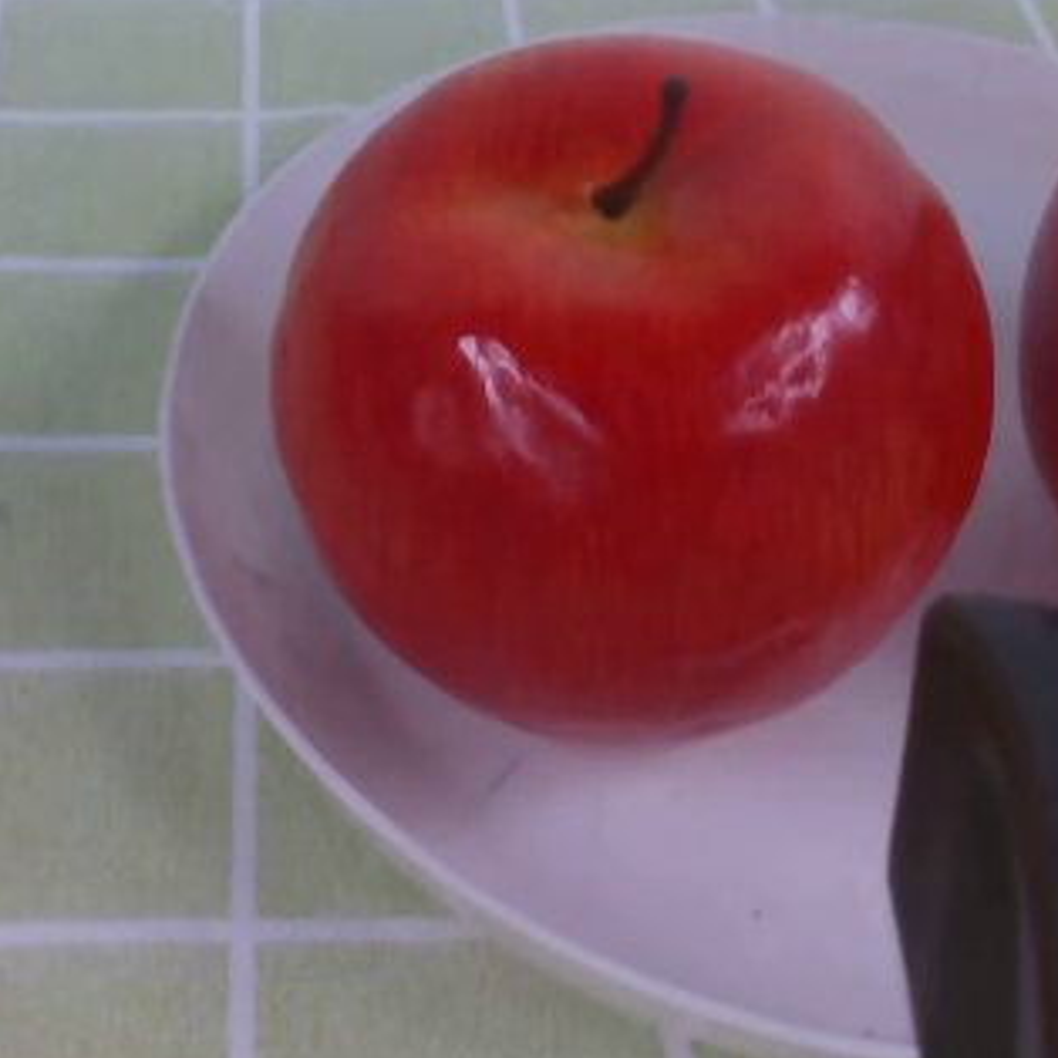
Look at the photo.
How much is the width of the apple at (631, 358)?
79mm.

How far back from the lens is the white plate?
239mm.

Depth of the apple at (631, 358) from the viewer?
207mm.

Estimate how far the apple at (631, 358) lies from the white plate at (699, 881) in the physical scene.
71mm.

